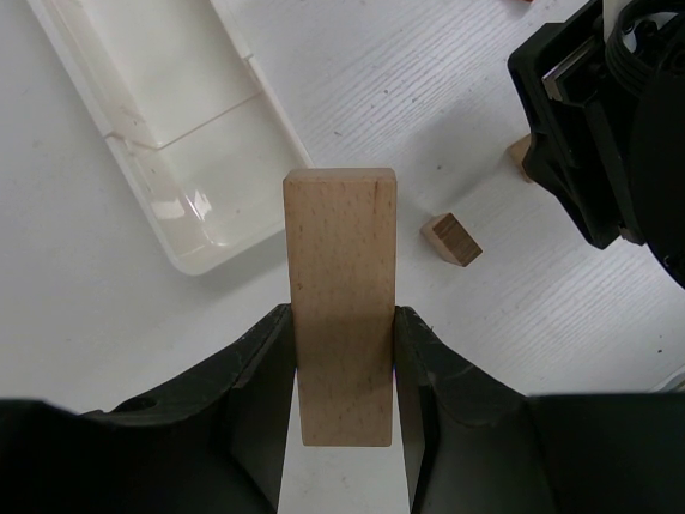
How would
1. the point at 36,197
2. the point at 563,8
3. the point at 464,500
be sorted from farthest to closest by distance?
the point at 36,197, the point at 563,8, the point at 464,500

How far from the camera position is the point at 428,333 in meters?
0.114

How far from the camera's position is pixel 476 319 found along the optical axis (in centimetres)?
32.3

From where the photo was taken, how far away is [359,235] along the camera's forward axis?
5.03 inches

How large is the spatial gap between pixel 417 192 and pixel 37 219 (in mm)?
266

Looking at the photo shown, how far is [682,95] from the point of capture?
0.359ft

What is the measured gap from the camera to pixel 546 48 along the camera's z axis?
0.155 metres

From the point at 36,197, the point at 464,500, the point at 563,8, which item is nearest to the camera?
the point at 464,500

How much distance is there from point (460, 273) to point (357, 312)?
20.2 cm

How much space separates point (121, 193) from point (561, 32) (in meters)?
0.289

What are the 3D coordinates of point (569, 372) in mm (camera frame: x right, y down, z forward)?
(160, 81, 322)

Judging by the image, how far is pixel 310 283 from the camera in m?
0.134

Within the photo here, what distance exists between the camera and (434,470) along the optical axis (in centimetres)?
6.5

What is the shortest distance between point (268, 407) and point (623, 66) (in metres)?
0.143

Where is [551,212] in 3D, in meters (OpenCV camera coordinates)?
(0.145, -0.031, 0.318)

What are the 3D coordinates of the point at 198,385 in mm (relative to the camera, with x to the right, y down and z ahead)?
(-26, 23, 86)

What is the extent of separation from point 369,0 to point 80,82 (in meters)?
0.188

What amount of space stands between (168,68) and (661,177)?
0.304 metres

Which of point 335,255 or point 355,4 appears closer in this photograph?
point 335,255

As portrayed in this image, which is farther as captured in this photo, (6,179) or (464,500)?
(6,179)

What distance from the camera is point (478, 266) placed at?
12.67 inches

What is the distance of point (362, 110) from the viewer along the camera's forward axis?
0.321m

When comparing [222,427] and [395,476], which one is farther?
[395,476]
